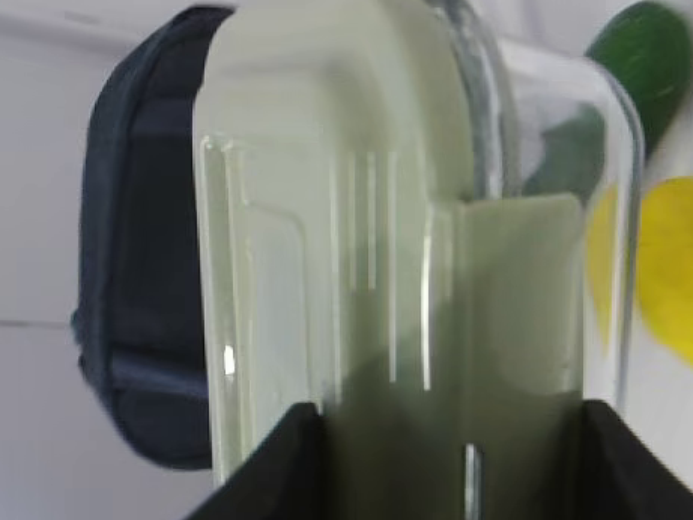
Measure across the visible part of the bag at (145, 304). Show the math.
Actual span: about 16.9 cm
Opposite edges: (139, 453), (157, 32)
Apparent span = sqrt((157 - 139)^2 + (453 - 32)^2) = 421 px
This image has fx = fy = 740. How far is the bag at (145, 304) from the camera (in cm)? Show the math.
Distance from the camera = focal length * actual span / apparent span = 740 * 16.9 / 421 = 29.7 cm
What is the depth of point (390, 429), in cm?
9.5
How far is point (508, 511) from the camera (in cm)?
9.5
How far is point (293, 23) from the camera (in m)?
0.11
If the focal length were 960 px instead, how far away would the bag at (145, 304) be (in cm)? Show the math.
Distance from the camera = focal length * actual span / apparent span = 960 * 16.9 / 421 = 38.5 cm
